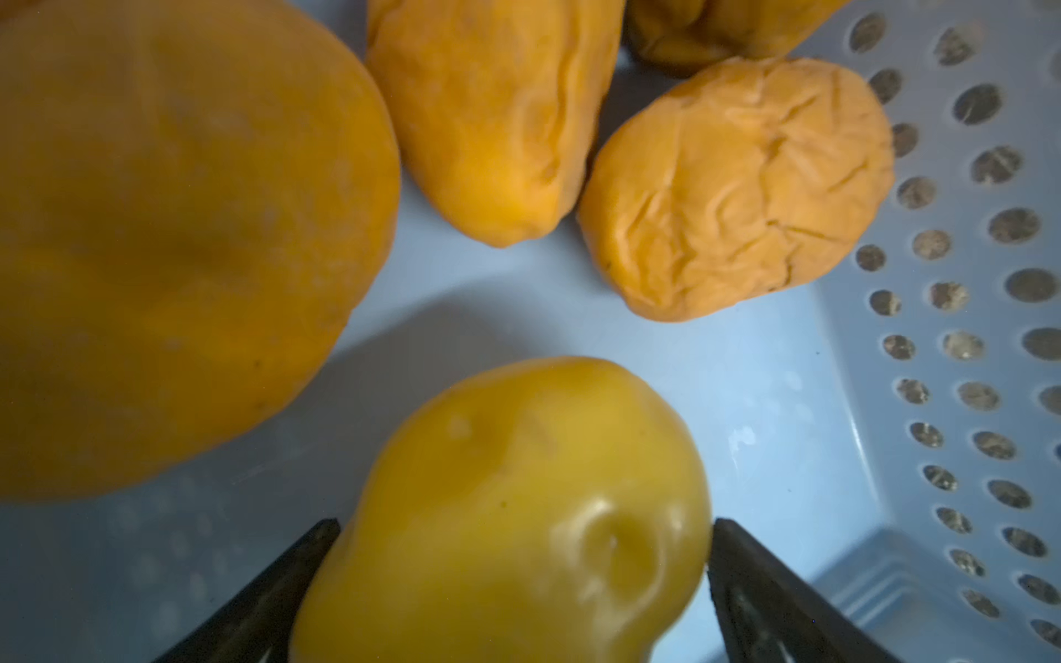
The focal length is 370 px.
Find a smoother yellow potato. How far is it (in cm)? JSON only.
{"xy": [518, 487], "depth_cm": 6.1}
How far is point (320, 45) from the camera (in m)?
0.061
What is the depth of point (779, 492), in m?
0.134
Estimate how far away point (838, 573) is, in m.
0.139
